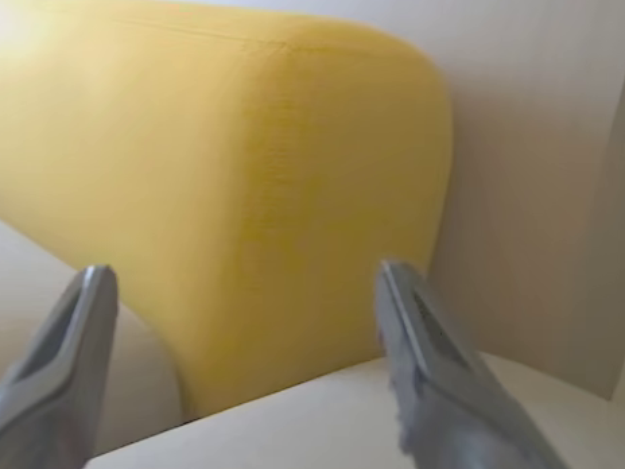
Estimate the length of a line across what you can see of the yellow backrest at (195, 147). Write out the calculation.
Actual size ≈ 39.5 cm
Edges: (176, 361), (209, 7)
Size in pixels = √((209 − 176)² + (361 − 7)²) = 356 px
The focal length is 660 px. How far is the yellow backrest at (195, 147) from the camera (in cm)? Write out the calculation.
Depth = focal length × actual size ÷ size in pixels = 660 × 39.5 ÷ 356 = 73.2 cm
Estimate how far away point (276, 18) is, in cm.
68.7
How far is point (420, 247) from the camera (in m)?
0.742
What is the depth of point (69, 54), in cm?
93.4
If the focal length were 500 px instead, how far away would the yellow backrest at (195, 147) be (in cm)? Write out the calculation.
Depth = focal length × actual size ÷ size in pixels = 500 × 39.5 ÷ 356 = 55.5 cm
